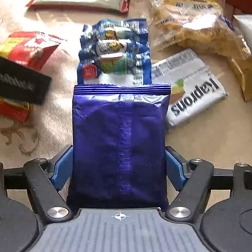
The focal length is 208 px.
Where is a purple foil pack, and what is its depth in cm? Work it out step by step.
Location: (119, 141)
Edges: (72, 146), (164, 147)
Apparent span = sqrt((164 - 72)^2 + (147 - 146)^2) = 92 px
Actual span ≈ 5.7 cm
Depth = focal length * actual span / apparent span = 208 * 5.7 / 92 = 12.9 cm
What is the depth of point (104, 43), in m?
0.18
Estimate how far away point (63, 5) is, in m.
0.22
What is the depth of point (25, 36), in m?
0.18
